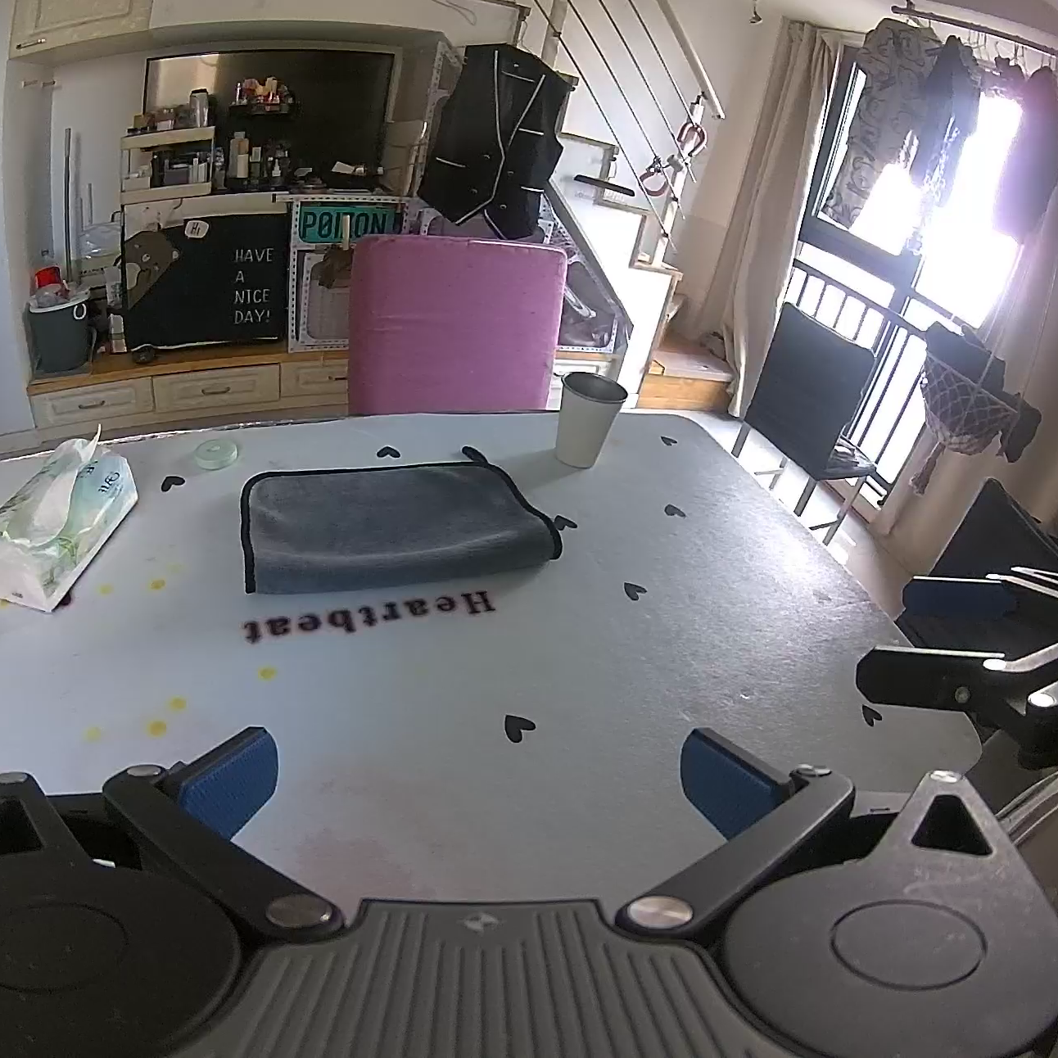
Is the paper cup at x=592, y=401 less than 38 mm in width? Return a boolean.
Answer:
False
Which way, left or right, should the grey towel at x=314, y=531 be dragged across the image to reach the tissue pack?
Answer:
left
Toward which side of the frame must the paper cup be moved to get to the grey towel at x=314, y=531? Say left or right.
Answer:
left
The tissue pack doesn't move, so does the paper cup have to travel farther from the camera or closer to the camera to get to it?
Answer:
closer
